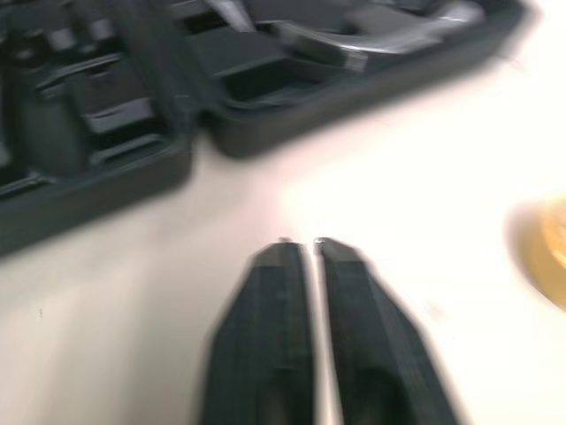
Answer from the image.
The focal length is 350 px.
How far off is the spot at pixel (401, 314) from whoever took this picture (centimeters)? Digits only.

6.8

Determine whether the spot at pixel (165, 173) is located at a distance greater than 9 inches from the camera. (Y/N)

N

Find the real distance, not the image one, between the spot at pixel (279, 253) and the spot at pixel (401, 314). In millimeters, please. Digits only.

30

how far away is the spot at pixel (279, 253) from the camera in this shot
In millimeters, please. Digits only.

83

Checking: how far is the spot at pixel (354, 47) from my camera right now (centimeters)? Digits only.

14.9

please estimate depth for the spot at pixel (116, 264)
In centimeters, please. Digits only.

12.6

